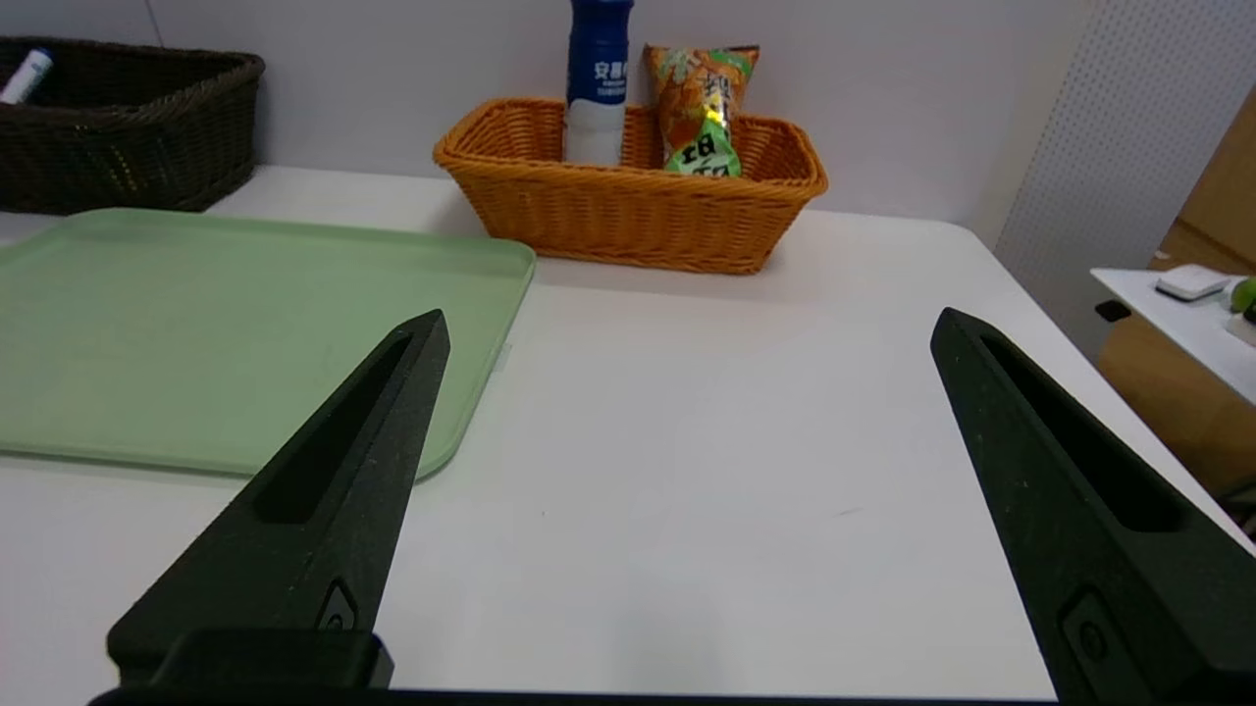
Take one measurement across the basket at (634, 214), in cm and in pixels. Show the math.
Physical size ~ 25.2 cm
Opposite edges: (448, 171), (808, 200)
Size in pixels = sqrt((808 - 448)**2 + (200 - 171)**2) = 361 px
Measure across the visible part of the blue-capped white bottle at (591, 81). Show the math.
Physical size ~ 4.4 cm
Opposite edges: (567, 80), (626, 83)
Size in pixels = sqrt((626 - 567)**2 + (83 - 80)**2) = 59 px
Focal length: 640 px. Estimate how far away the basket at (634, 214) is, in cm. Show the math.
Distance = focal length * physical size / size in pixels = 640 * 25.2 / 361 = 44.7 cm
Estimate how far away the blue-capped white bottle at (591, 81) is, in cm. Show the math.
Distance = focal length * physical size / size in pixels = 640 * 4.4 / 59 = 47.7 cm
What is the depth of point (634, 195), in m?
0.457
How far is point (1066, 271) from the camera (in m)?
1.456
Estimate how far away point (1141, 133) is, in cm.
125.6
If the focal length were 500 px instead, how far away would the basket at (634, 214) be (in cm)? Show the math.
Distance = focal length * physical size / size in pixels = 500 * 25.2 / 361 = 34.9 cm
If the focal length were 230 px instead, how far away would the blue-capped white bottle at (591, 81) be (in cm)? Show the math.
Distance = focal length * physical size / size in pixels = 230 * 4.4 / 59 = 17.2 cm
